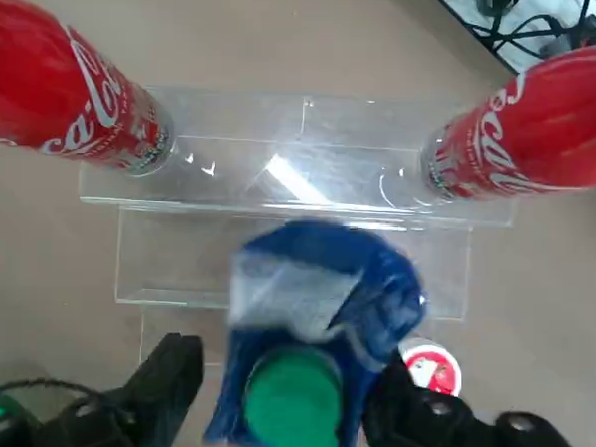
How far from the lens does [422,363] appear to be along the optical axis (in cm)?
29.3

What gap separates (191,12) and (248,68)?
82mm

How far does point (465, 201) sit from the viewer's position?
0.234m

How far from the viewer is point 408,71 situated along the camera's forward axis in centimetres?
40.0

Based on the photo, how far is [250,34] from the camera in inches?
15.69

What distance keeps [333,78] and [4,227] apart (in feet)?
1.226

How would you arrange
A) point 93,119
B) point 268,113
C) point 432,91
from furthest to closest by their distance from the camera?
point 432,91 > point 268,113 > point 93,119

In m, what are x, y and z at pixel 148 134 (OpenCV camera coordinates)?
(-0.078, -0.046, 0.203)

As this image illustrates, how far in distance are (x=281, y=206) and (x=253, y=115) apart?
2.38 inches

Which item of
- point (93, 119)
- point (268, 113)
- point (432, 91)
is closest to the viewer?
point (93, 119)

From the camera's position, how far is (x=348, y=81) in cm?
39.8

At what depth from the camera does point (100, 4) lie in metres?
0.398

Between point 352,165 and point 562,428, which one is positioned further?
point 562,428

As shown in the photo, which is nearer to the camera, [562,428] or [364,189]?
[364,189]

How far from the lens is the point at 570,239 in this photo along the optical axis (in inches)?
15.96

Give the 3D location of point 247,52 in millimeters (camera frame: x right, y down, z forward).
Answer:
(-52, -177, 399)

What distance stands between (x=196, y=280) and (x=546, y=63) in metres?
0.351

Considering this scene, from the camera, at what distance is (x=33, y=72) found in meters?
0.125

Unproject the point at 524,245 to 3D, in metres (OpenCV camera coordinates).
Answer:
(0.241, 0.023, 0.406)

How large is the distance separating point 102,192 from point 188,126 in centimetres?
6.9

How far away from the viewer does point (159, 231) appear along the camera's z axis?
0.404 metres

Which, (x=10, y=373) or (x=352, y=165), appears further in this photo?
(x=10, y=373)

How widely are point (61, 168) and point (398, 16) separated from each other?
1.259 ft
